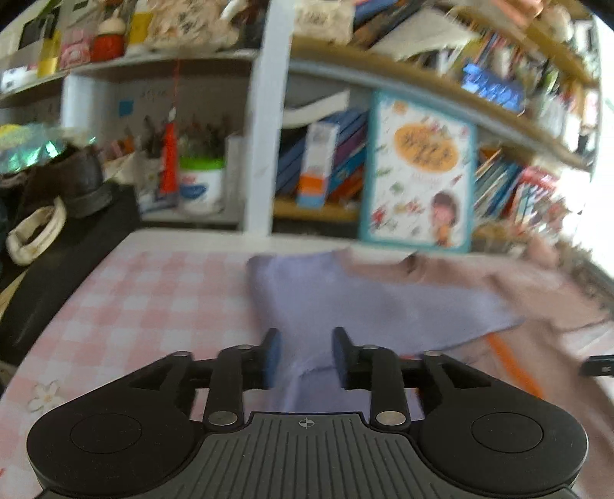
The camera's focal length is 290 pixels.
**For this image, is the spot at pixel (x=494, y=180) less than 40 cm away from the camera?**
No.

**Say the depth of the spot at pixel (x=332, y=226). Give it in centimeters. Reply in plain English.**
52.6 cm from the camera.

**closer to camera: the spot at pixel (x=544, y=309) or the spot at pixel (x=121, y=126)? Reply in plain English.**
The spot at pixel (x=544, y=309) is the nearer one.

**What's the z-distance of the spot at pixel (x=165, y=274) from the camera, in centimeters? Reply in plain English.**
I'd estimate 30.0 cm.

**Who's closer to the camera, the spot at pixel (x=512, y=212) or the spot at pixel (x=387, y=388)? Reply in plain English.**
The spot at pixel (x=387, y=388).

